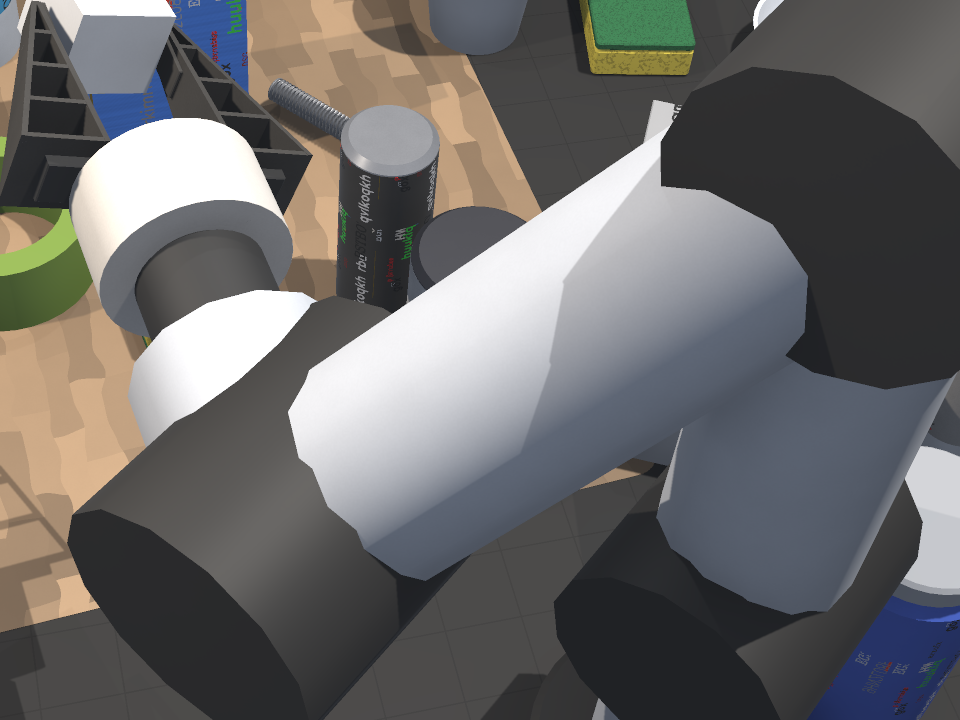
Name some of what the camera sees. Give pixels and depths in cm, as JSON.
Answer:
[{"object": "block", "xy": [111, 40], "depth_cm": 72.2}]

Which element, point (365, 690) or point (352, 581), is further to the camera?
point (365, 690)

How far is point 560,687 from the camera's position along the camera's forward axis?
0.839 metres

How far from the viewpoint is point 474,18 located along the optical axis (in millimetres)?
1129

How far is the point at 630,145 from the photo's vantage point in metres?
1.121

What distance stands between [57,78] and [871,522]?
1.184ft

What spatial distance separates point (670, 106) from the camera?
105.1cm

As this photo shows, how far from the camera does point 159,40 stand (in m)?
0.737

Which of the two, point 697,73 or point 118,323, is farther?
point 697,73

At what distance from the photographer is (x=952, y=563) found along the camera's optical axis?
0.766 meters

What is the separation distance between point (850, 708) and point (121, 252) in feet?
1.412

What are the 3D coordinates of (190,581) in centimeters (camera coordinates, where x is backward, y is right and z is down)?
(-53.3, -8.9, 6.8)

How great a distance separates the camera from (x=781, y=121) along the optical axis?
45.4 cm

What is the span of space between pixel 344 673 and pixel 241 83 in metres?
0.554

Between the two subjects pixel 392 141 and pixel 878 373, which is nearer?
pixel 878 373

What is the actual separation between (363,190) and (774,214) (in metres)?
0.468

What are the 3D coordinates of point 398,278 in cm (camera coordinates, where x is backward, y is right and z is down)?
(-97.4, -4.6, -4.6)

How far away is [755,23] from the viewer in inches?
45.42
